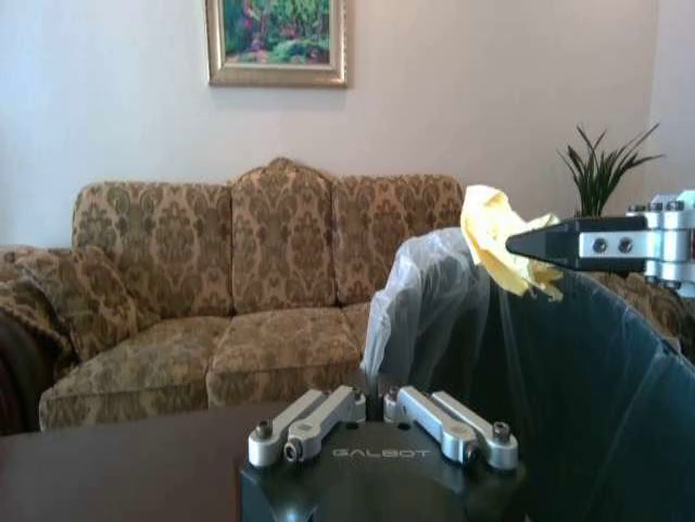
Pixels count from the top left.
Determine whether the white bag seen at (424, 295) or pixel (230, 139) is closer to the camera. Reply in plain English.
Looks like the white bag seen at (424, 295).
Hey, which is nearer the camera, pixel (337, 276) or pixel (547, 407)? Reply in plain English.
Pixel (547, 407) is closer.
is pixel (405, 230) closer than 1 meter to the camera
(Y/N)
N.
Check whether the distance from the camera to pixel (266, 193) exceeds 0.7 meters. (Y/N)
Y.
What is the distance between the camera and pixel (45, 356)? Answer in metres. Reply in plain English.
Close to 1.20 meters.
Give me the depth of pixel (127, 497). Answer in metres. Reply in plain English.
It's about 0.63 meters away.
Any idea how far pixel (266, 193) is from the white bag seen at (424, 295)? Answer in metres. Reply in plain English.
Approximately 1.66 meters.
I need the actual distance from pixel (230, 139) to pixel (337, 276), not the on-screen one. Answer in metres. Reply in plain English.
Around 0.86 meters.
